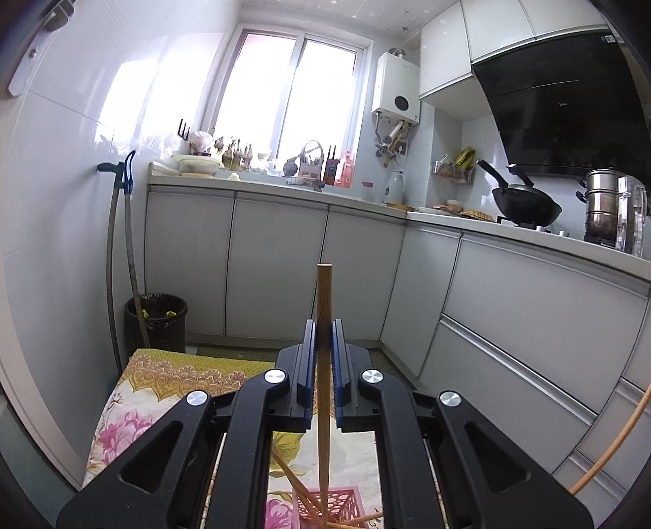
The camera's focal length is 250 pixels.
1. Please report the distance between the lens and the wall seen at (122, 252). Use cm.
Around 67.6 cm.
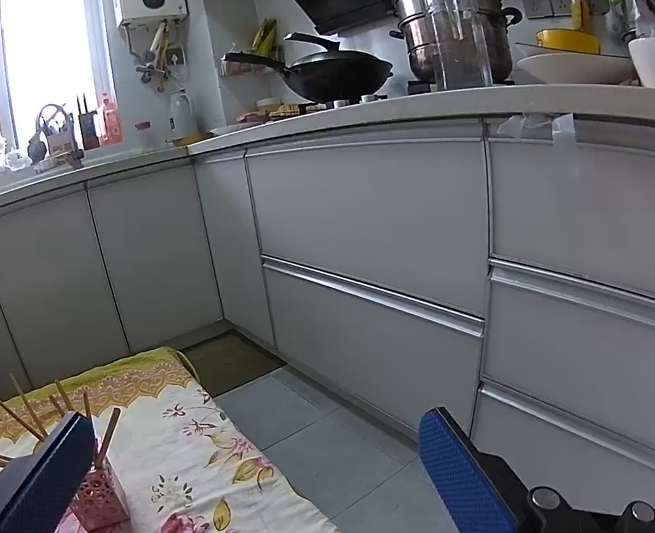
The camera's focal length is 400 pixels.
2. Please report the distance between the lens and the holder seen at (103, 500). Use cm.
Around 37.6 cm.
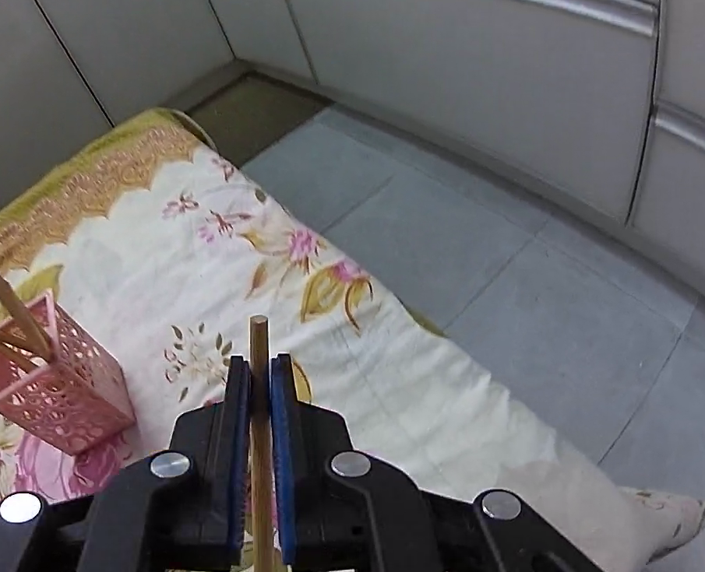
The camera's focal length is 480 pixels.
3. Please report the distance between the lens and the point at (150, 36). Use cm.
Around 102.2 cm.
